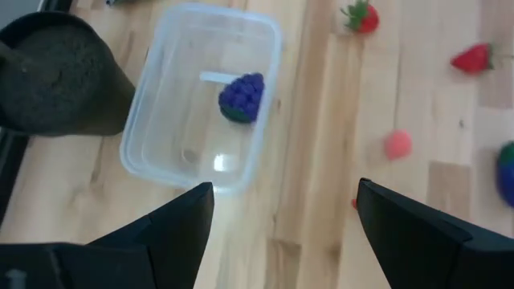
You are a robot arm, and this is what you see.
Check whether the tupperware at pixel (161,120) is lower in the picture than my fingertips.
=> No.
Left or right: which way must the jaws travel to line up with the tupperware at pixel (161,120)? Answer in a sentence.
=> Aligning the TCP with the tupperware requires a shift to the left.
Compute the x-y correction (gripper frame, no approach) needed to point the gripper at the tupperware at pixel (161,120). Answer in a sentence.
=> The sideways and vertical offset from the gripper's axis to the tupperware at pixel (161,120) is 132mm left and 24mm down.
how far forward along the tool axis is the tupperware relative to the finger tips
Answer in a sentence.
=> Along the tool axis, the tupperware sits beyond the tool tip by 218mm.
